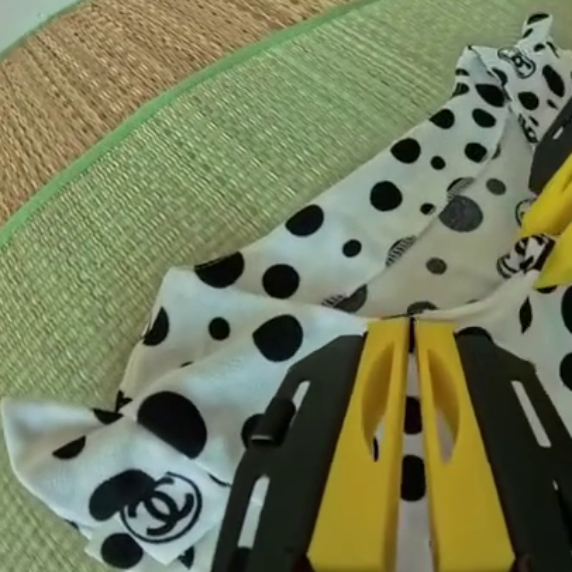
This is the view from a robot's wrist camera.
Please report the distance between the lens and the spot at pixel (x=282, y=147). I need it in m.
0.256 metres.

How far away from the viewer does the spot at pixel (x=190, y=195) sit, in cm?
24.9 centimetres.

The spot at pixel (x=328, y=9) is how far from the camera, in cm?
32.9 centimetres.

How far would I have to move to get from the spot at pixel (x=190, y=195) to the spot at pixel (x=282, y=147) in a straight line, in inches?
2.5 inches.

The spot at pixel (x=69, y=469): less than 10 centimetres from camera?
No.

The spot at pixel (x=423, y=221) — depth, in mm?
224 millimetres.

